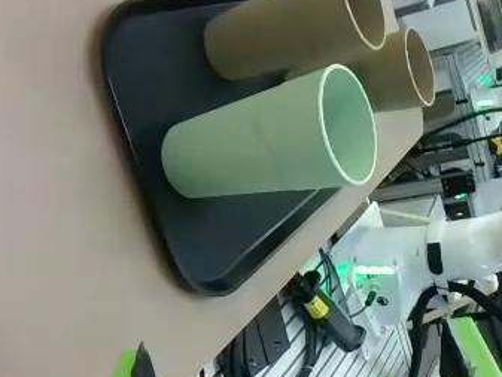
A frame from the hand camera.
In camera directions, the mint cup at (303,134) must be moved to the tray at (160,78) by 12.3 centimetres to the left, 4.9 centimetres up and 9.7 centimetres forward.
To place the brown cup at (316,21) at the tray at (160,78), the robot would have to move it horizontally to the left in the image.
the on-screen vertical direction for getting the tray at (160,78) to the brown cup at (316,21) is up
